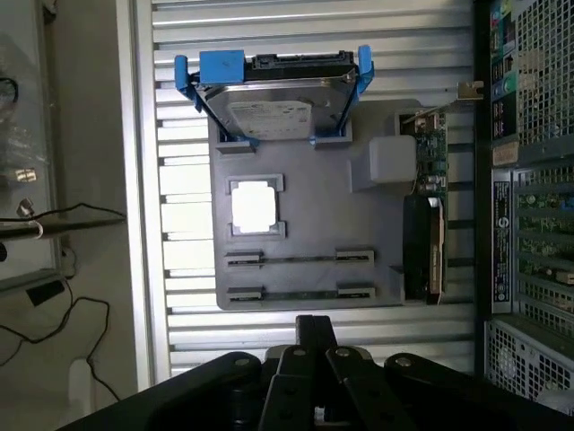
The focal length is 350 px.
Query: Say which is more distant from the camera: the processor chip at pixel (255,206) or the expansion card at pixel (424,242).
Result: processor chip
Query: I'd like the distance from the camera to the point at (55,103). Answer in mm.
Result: 1225
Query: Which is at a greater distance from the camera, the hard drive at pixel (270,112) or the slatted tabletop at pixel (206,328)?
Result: slatted tabletop
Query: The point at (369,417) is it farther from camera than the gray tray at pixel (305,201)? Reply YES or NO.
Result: NO
